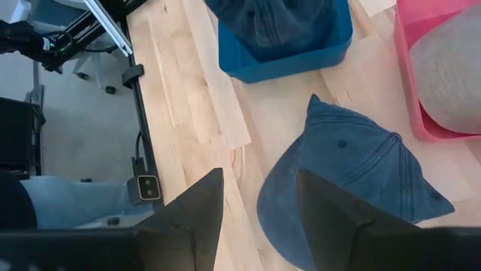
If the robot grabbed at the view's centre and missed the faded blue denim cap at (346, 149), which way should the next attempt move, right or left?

right

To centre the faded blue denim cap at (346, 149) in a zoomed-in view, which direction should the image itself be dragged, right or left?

left

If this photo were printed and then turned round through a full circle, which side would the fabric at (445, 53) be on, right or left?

right

